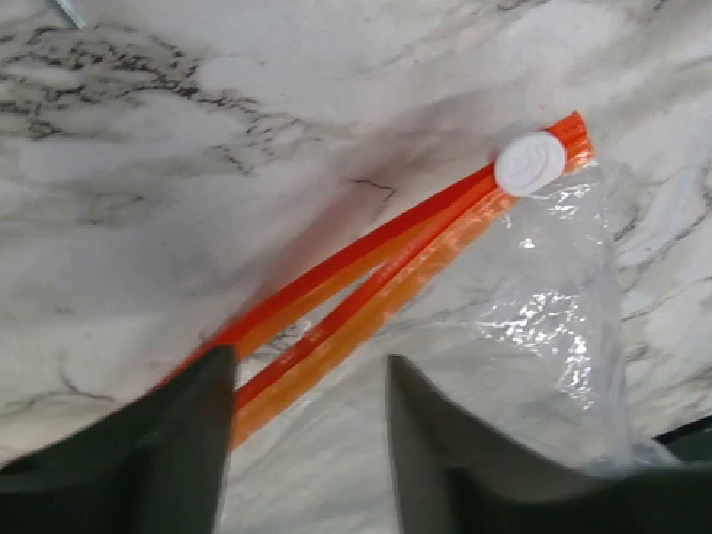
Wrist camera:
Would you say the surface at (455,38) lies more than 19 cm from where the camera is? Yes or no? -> No.
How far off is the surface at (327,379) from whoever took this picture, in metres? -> Approx. 0.205 m.
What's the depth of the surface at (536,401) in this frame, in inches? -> Approx. 10.8 in.
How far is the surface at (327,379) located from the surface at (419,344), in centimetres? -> Approx. 3.6 cm.
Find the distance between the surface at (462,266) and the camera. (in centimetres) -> Approx. 19.0 cm.
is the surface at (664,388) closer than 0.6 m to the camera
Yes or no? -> Yes.
